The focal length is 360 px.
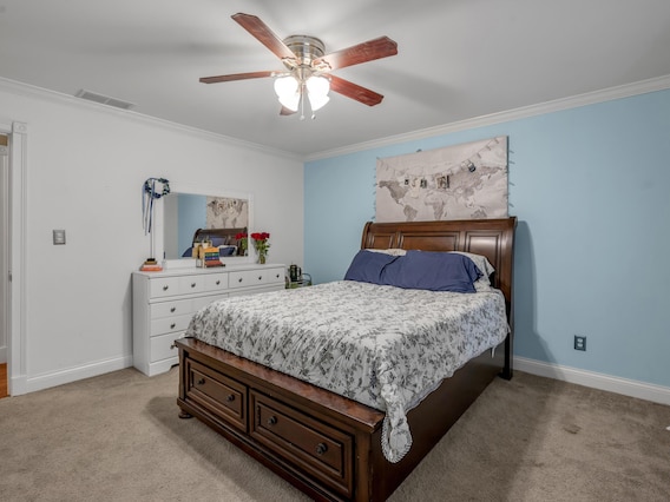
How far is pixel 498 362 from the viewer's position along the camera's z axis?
3029mm

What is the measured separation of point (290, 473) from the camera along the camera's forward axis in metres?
1.77

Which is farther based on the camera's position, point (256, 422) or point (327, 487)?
point (256, 422)

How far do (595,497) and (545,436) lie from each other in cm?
53

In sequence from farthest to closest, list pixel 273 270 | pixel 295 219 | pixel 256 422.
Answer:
1. pixel 295 219
2. pixel 273 270
3. pixel 256 422

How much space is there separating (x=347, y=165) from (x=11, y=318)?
143 inches

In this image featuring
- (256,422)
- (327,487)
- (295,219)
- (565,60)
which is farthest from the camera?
(295,219)

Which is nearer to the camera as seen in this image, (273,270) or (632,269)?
(632,269)

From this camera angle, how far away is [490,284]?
3102mm

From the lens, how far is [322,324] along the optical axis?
193 centimetres

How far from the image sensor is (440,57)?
2325mm

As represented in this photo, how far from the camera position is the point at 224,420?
2177mm

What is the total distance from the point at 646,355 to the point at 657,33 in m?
2.25

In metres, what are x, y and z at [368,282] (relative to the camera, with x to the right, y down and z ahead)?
(0.33, 0.30, 3.45)

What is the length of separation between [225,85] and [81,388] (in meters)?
2.72

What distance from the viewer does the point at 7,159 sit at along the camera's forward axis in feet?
9.59

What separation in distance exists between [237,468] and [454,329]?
1446mm

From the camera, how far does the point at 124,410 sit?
2.56 metres

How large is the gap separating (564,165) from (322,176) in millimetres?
2852

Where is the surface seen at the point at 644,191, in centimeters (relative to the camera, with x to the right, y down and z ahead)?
(239, -46, 272)

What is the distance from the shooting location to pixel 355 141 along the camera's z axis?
14.3ft

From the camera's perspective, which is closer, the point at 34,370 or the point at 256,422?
the point at 256,422

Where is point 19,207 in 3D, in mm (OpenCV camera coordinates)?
(-2472, -338, 2814)
